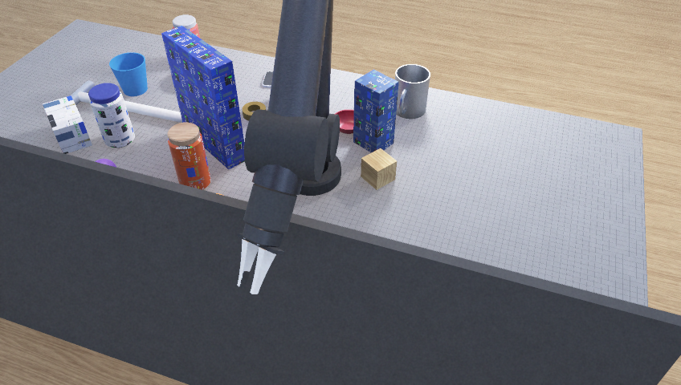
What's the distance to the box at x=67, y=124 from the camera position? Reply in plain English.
1.32 m.
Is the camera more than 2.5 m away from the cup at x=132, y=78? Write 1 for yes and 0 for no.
0
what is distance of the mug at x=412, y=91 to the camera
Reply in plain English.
Roughly 1.40 m from the viewpoint.
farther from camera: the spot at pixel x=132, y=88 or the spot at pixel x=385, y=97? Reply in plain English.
The spot at pixel x=132, y=88 lies farther out.
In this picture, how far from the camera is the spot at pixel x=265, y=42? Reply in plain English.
I'd say 3.01 m.
